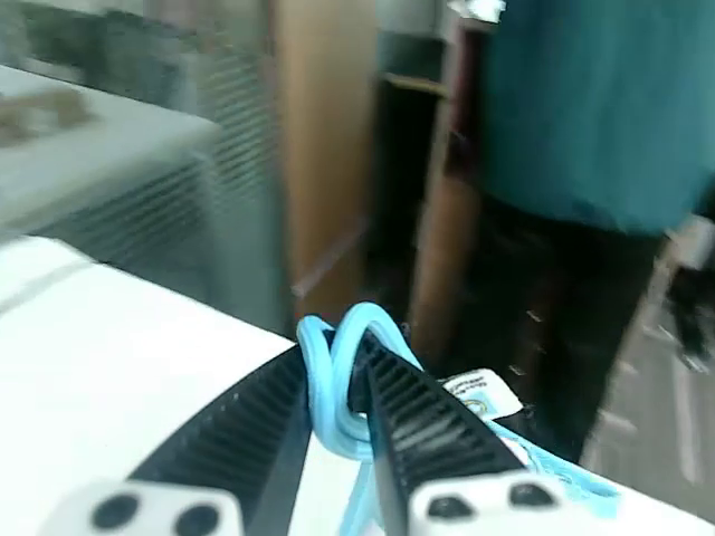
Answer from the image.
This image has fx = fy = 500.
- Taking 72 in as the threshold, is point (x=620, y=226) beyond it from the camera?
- no
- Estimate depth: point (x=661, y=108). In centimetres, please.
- 77.8 cm
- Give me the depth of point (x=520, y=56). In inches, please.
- 34.0 in
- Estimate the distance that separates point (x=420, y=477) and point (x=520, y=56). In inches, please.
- 35.8 in
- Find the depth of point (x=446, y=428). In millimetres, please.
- 97 mm
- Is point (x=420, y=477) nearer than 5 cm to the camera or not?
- no
